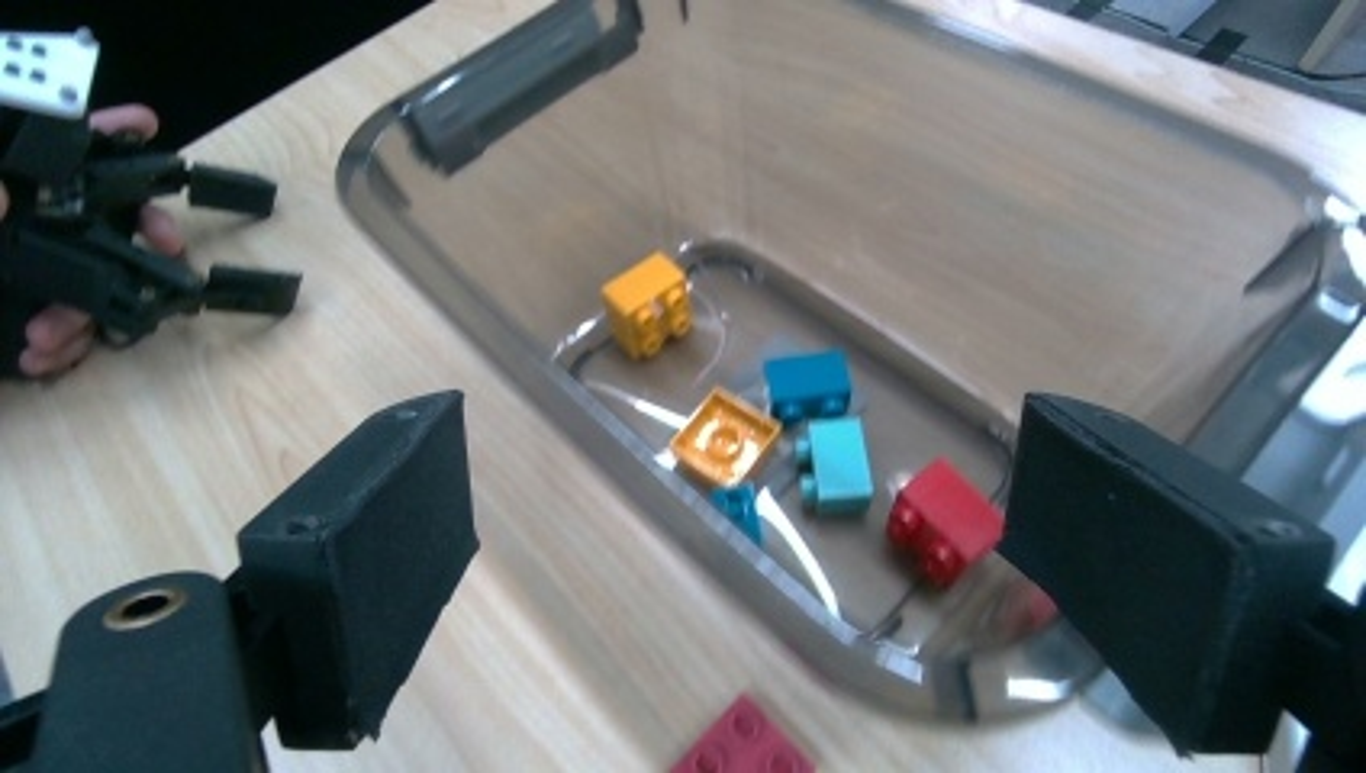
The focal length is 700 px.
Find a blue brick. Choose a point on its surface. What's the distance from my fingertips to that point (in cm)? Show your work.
Where the fingertips would meet: pixel (735, 427), depth ≈ 11.2 cm
Blue brick: pixel (810, 378), depth ≈ 27.5 cm
Ahead = object depth - fingertip depth = 27.5 - 11.2 = 16.3 cm
Right of the fingertips ≈ 4.2 cm
Down from the fingertips ≈ -0.9 cm
Distance = √(ahead² + right² + down²) = √(16.3² + 4.2² + (-0.9)²) = 16.9 cm
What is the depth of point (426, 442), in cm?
8.2
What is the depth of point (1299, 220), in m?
0.156
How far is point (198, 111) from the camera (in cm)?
66.2
